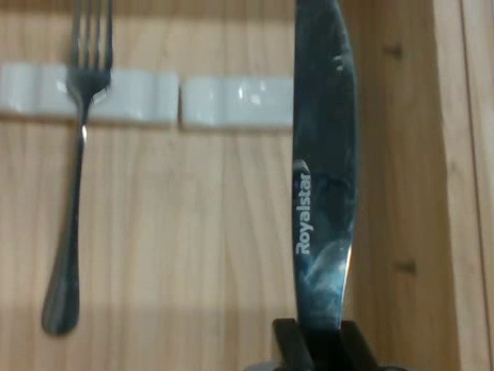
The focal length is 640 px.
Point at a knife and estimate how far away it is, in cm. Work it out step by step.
Position in the image: (324, 175)
Endpoints: (293, 158), (357, 158)
Span in the image = 357 - 293 = 64 px
Real span ≈ 1.7 cm
Distance from the camera = focal length · real span / span in the image = 640 · 1.7 / 64 = 17.0 cm
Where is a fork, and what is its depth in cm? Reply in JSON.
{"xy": [78, 155], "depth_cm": 41.0}
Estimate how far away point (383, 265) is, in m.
0.408
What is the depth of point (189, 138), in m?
0.424
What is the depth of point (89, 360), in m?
0.390
